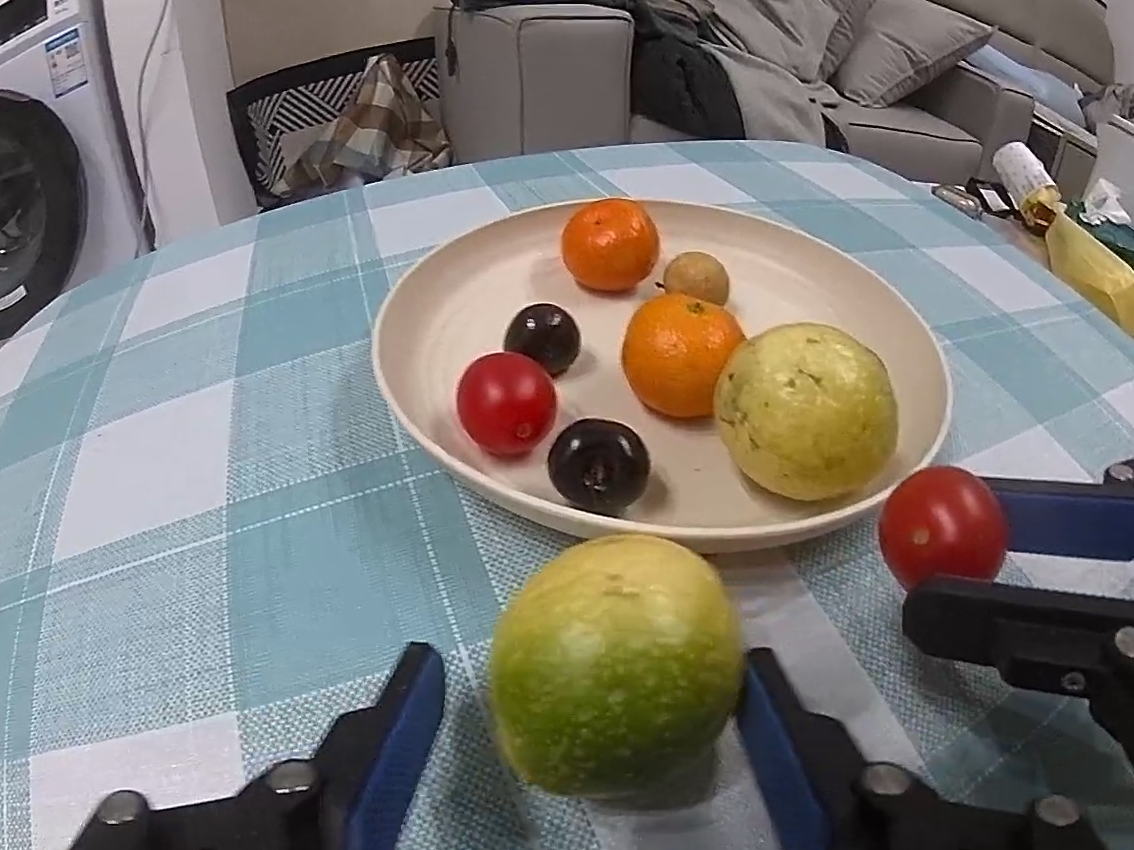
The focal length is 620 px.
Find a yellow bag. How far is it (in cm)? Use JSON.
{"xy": [1080, 260], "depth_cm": 45.2}
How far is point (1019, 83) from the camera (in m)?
1.169
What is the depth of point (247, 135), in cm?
111.5
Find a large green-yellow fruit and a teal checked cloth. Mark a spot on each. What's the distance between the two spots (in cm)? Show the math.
Large green-yellow fruit: at (618, 653), depth ≈ 9.2 cm
Teal checked cloth: at (180, 540), depth ≈ 16.1 cm
Gap in the image plane ≈ 13.3 cm
Depth gap = 16.1 − 9.2 = 6.9 cm
Total distance = √(gap in the image plane² + depth gap²) = √(13.3² + 6.9²) = 15.0 cm
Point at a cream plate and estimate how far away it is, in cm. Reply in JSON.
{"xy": [452, 310], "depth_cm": 22.5}
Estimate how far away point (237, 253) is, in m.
0.297
